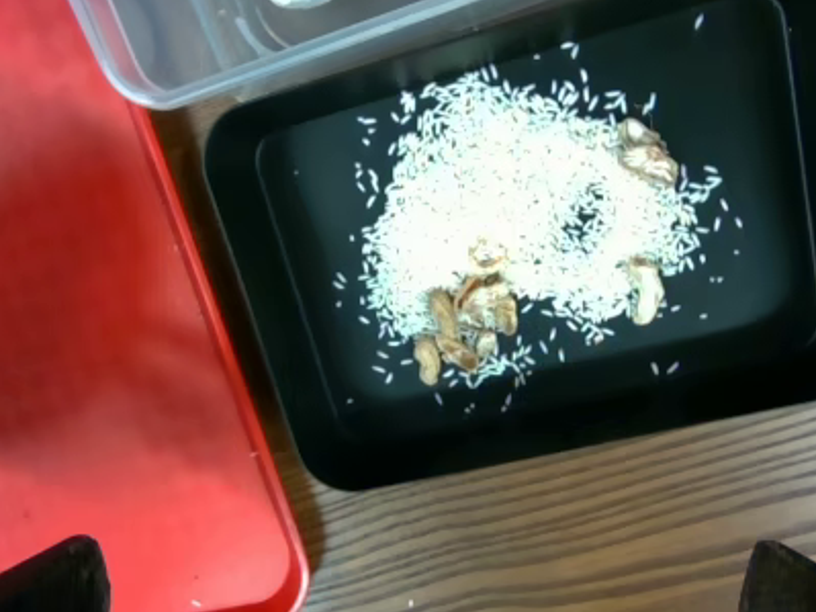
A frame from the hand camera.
the black tray @ [753, 76] along-axis offset from the gripper tips (inches) ... 9.4
lateral correction for the black tray @ [753, 76] ... right
